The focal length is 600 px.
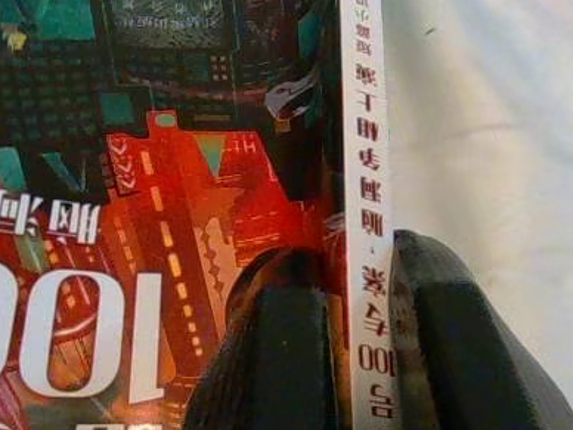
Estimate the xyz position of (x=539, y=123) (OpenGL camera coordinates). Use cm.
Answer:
(7.3, 2.6, -17.0)

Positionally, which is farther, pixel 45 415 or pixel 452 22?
pixel 452 22

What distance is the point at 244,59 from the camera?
0.478ft

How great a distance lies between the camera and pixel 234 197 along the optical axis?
13.7 centimetres

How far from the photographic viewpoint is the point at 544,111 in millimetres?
172

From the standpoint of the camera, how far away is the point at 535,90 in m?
0.174

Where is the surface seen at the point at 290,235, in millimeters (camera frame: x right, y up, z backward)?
(1, -4, -129)

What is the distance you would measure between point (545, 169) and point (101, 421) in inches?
5.06

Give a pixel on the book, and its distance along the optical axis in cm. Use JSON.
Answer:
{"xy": [80, 151], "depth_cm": 13.5}

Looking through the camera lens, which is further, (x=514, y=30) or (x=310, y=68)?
(x=514, y=30)

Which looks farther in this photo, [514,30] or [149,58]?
[514,30]

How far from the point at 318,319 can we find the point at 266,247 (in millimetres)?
61

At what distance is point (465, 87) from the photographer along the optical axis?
0.170 metres

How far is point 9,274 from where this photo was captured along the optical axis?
125 mm

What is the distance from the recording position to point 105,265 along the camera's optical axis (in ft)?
0.428

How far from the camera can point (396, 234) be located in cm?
8.8

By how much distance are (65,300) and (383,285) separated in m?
0.073

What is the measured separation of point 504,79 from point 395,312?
120 mm
